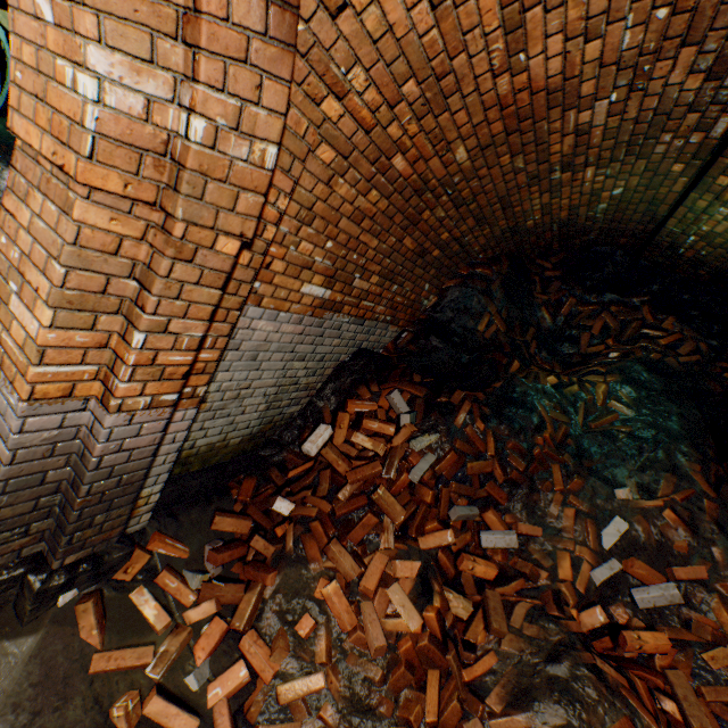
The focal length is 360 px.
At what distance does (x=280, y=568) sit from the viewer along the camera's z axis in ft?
9.17

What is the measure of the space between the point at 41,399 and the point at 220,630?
1.95m

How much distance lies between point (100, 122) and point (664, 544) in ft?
15.4

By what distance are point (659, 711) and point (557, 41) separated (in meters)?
4.22

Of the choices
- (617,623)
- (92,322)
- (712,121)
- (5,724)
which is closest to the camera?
(92,322)

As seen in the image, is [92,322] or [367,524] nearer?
[92,322]

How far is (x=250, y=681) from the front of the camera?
8.14 feet

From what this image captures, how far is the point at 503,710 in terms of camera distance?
2447 mm

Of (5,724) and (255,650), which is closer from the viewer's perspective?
(5,724)

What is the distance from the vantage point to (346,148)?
2.16 meters

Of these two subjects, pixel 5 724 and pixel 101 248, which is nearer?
pixel 101 248

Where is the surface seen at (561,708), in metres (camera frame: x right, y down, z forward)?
(1.26, 2.20, 2.33)

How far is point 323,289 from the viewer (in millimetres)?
3027

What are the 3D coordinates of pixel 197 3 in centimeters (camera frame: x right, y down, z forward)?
(-56, -120, 122)

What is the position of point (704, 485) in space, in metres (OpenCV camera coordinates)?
(3.18, 1.13, 3.40)

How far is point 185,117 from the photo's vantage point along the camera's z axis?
4.59 feet

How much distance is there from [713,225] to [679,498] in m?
2.57

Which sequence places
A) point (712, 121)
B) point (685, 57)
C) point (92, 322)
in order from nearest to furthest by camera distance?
1. point (92, 322)
2. point (685, 57)
3. point (712, 121)

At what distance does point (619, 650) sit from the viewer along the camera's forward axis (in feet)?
9.57

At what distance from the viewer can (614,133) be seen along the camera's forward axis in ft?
9.06

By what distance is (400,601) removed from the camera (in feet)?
8.93

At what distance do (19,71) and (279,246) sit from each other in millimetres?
1301

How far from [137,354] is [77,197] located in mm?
686
